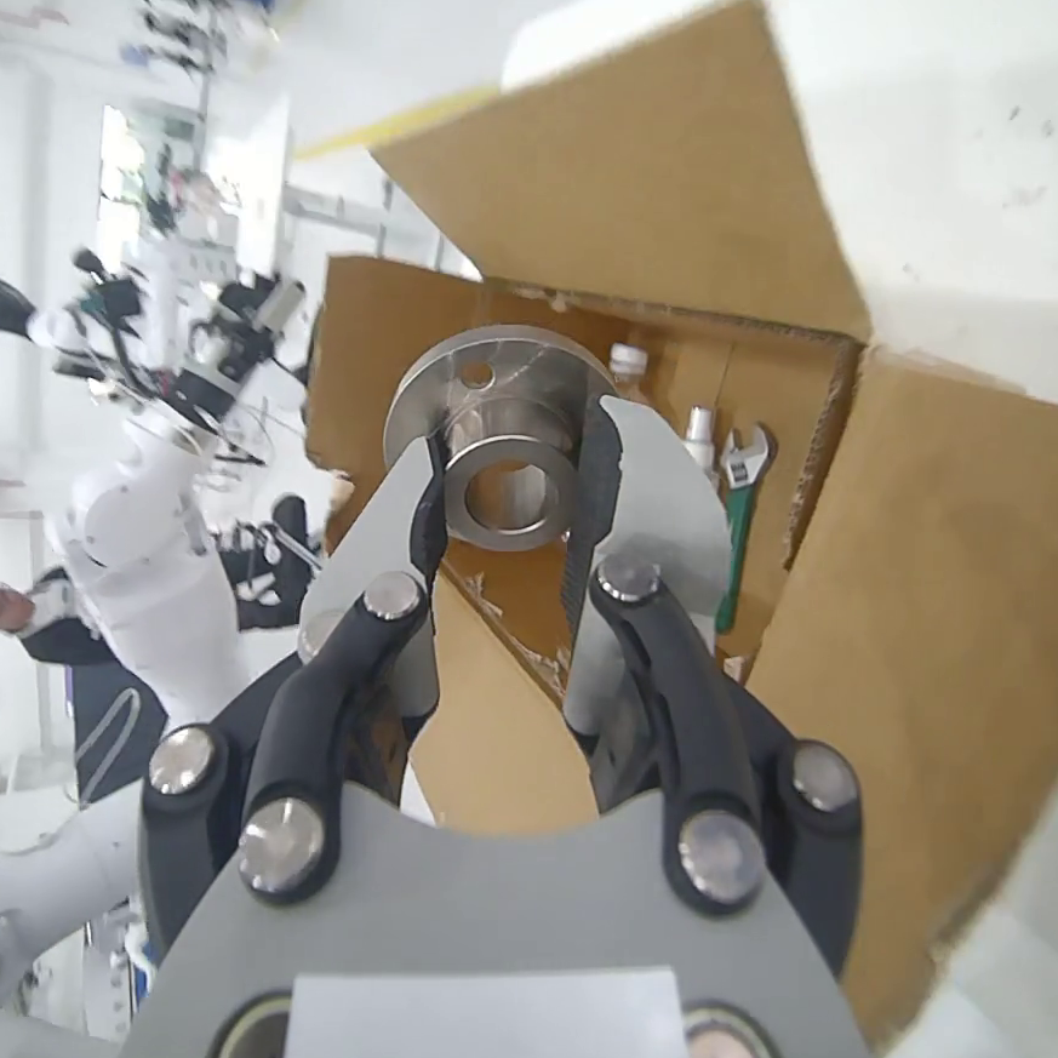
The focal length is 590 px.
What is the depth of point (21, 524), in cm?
624.5
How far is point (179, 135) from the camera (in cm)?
631.9
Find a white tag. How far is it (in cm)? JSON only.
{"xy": [571, 1040], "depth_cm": 4.7}
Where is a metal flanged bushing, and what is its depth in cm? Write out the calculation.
Position in the image: (507, 395)
Opposite edges: (456, 536), (526, 328)
Size in pixels = sqrt((526 - 456)**2 + (536 - 328)**2) = 219 px
Physical size ~ 4.7 cm
Depth = focal length * physical size / size in pixels = 590 * 4.7 / 219 = 12.7 cm
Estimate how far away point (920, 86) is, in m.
0.32
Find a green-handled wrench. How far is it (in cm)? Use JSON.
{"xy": [744, 467], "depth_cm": 41.3}
